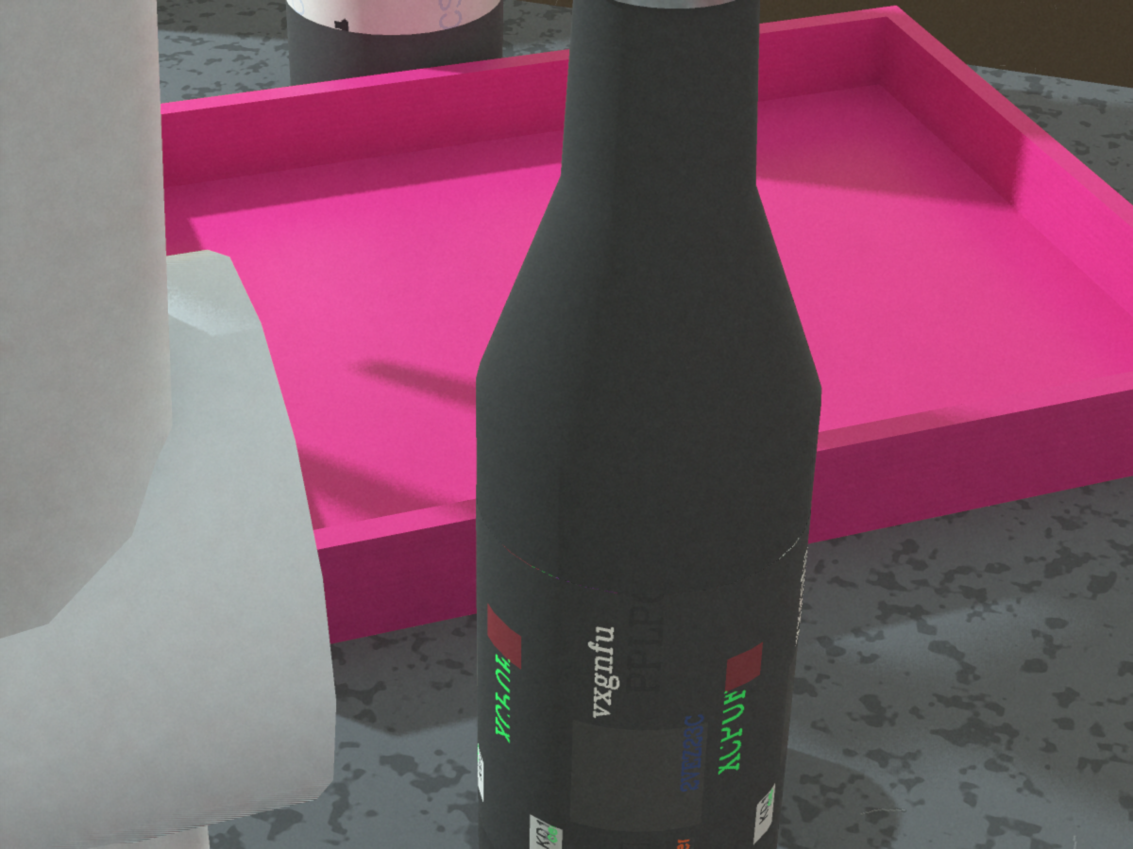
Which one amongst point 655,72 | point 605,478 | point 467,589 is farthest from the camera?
point 467,589

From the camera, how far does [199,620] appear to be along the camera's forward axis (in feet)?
0.816

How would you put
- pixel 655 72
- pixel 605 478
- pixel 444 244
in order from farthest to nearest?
pixel 444 244
pixel 605 478
pixel 655 72

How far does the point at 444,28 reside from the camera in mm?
738

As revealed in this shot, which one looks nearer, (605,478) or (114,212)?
(114,212)

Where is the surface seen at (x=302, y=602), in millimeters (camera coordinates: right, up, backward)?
(-30, -21, -252)

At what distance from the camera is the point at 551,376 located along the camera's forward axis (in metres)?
0.357

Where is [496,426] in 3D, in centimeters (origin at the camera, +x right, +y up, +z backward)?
(-1.2, 0.0, -36.7)

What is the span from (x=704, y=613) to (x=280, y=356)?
0.948ft

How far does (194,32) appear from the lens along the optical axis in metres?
0.829

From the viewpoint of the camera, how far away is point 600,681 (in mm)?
380

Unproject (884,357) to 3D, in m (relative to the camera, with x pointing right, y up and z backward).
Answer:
(0.093, 0.019, -0.641)

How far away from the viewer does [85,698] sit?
24.7 cm

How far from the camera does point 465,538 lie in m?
0.530

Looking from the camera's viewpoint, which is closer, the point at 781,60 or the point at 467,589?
the point at 467,589

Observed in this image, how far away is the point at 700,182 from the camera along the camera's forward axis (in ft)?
1.120

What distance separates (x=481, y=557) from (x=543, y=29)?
1.574ft

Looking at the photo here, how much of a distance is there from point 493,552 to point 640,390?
4.9 centimetres

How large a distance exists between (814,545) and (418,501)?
0.343 ft

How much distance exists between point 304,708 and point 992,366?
41.4 cm

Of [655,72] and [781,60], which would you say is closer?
[655,72]

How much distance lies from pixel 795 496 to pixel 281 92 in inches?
15.38

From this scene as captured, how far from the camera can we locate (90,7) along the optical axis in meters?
0.190
